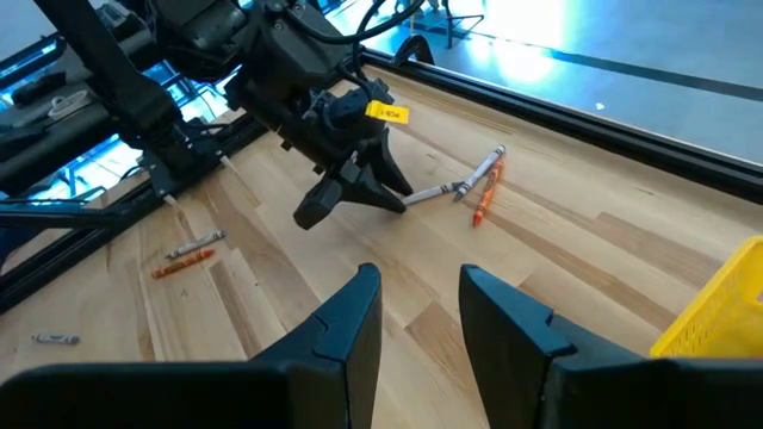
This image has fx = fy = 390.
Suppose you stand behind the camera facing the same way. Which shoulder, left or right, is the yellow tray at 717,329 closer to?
right
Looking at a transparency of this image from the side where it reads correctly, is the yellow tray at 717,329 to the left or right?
right
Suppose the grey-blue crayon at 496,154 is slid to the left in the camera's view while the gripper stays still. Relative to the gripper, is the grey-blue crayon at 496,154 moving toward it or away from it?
toward it
